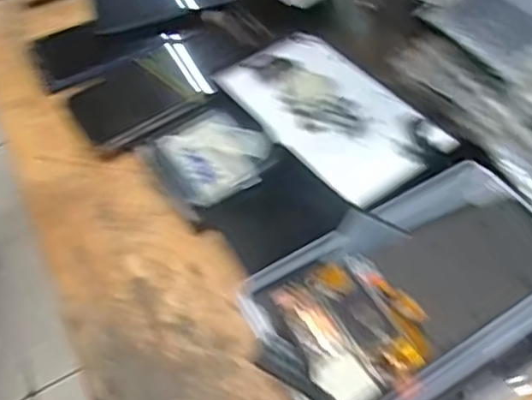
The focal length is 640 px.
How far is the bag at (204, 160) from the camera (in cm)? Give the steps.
Edge pixels: (171, 202), (265, 133)
Real size ≈ 8.5 cm
Apparent size = √((265 − 171)² + (202 − 133)²) = 117 px
Distance from the camera = focal length × real size / apparent size = 640 × 8.5 / 117 = 46.5 cm
